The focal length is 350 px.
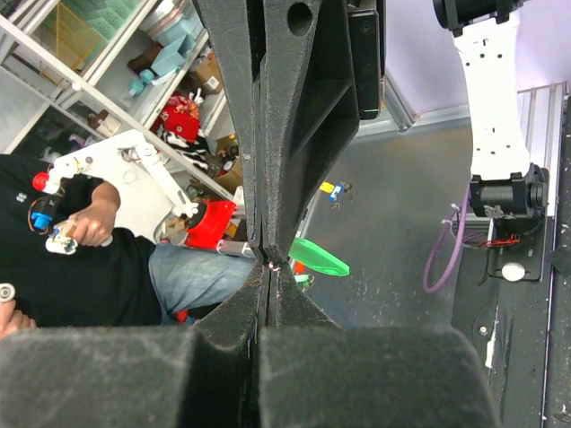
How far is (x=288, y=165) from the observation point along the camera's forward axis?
0.128 m

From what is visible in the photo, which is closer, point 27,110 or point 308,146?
point 308,146

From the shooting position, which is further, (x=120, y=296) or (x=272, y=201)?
(x=120, y=296)

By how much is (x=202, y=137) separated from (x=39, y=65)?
0.863m

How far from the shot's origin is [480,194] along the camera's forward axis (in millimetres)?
480

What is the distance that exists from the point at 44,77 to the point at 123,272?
1.411 metres

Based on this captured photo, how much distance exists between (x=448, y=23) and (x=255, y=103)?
395mm

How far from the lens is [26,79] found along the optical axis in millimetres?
1801

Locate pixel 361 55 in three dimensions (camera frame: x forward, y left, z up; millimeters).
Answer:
(142, -31, 64)

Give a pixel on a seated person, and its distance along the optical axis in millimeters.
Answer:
[81, 267], 939 millimeters

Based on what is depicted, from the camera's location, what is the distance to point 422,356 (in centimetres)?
3.2

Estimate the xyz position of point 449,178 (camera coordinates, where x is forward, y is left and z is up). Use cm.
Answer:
(68.1, -31.9, 7.0)

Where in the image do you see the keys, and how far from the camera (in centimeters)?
[336,193], 84.9 centimeters

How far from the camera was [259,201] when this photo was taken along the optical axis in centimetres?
12.4

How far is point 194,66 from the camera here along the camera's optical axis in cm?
205.9

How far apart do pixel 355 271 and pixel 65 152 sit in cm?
214.3

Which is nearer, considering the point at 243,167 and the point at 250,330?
the point at 250,330

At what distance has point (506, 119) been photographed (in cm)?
42.2

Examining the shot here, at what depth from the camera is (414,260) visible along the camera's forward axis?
0.637 metres
